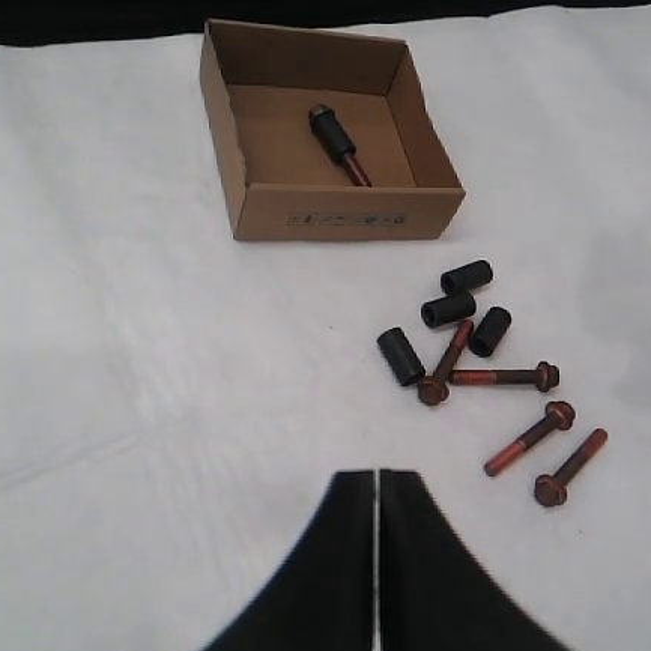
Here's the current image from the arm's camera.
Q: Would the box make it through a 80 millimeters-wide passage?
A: No
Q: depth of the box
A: 464 millimeters
